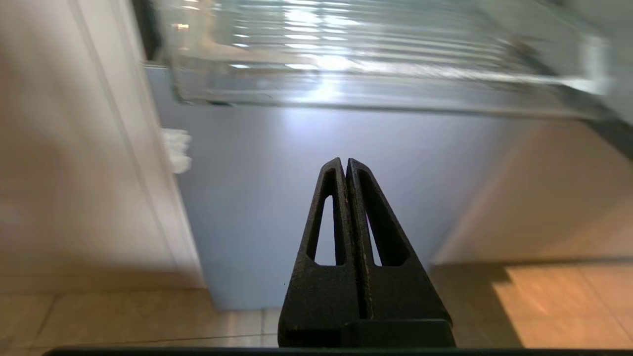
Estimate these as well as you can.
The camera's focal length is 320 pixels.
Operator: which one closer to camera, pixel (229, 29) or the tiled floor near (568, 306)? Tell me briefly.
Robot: Pixel (229, 29) is nearer the lens.
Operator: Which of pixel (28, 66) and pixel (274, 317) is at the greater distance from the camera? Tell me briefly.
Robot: Pixel (274, 317) is deeper.
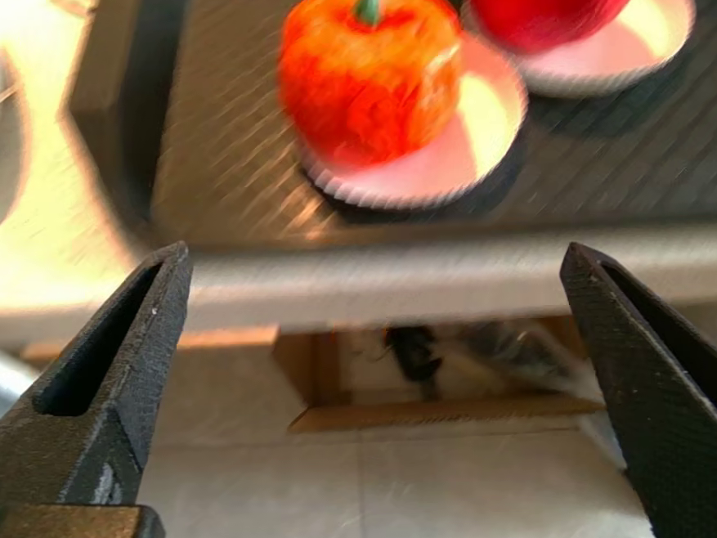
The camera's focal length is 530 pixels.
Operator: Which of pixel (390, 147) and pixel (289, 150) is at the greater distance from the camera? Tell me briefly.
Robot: Pixel (289, 150) is deeper.
